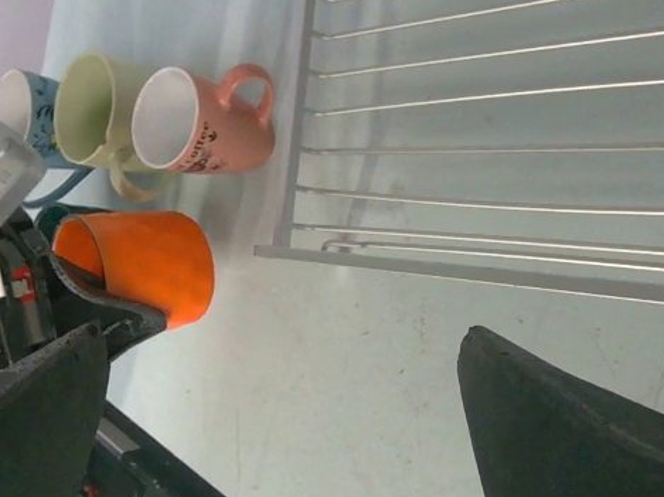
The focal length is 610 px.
Q1. So how long's the pink mug, in m?
A1. 0.097

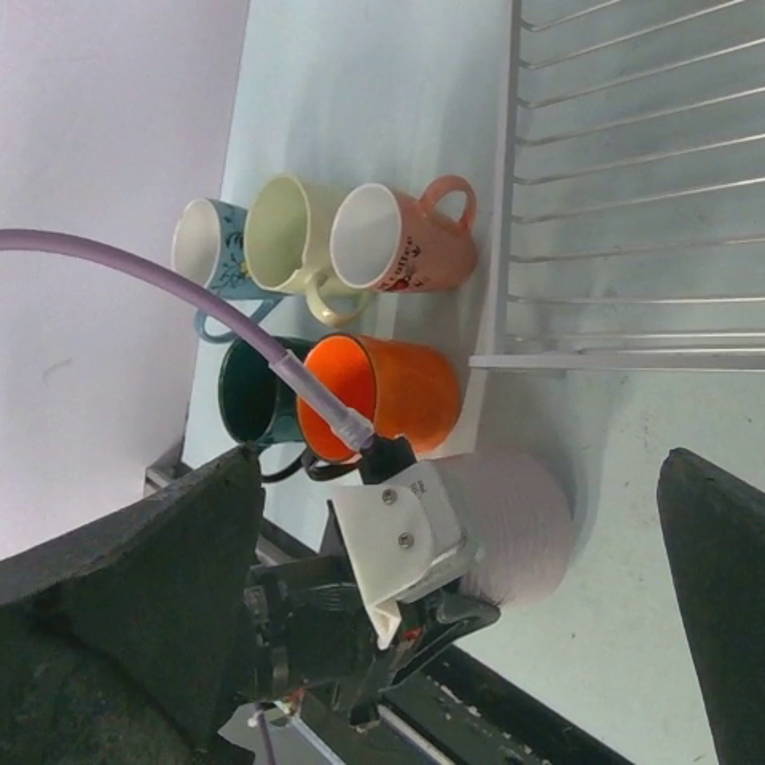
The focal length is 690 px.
Q2. So how long's the pink cup at x=402, y=251, in m?
A2. 0.095

